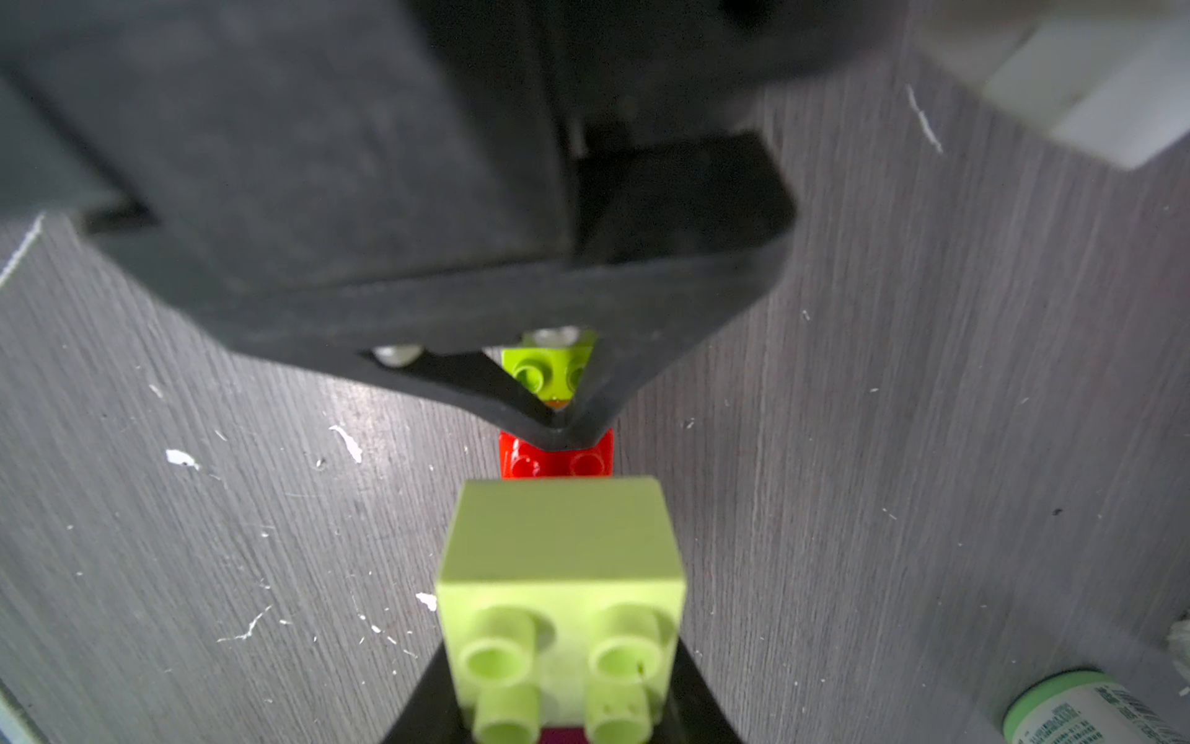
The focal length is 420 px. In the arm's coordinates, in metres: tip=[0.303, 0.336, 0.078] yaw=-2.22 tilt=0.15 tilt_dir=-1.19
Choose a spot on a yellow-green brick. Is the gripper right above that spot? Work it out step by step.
Yellow-green brick: pixel (559, 590)
Spot straight below the gripper: (562, 454)
Offset right in the picture ~ -0.004 m
Offset up in the picture ~ 0.038 m, after correcting for the viewing angle (in raw pixels, the point is below the landing spot)
Picture right, in the arm's axes = (cos(yaw), sin(yaw)) = (cos(-2.22), sin(-2.22)) = (-0.605, -0.797)
Picture up, in the arm's axes = (-sin(yaw), cos(yaw)) = (0.797, -0.605)
Move = offset right * picture right + offset up * picture up = -0.004 * (-0.605, -0.797) + 0.038 * (0.797, -0.605) = (0.033, -0.020) m
Target = tip + move = (0.303, 0.336) + (0.033, -0.020) = (0.336, 0.316) m
Length of the move = sqrt(0.033**2 + (-0.020)**2) = 0.039 m
Lined up (within 0.02 m)? 0.039 >= 0.02, so no
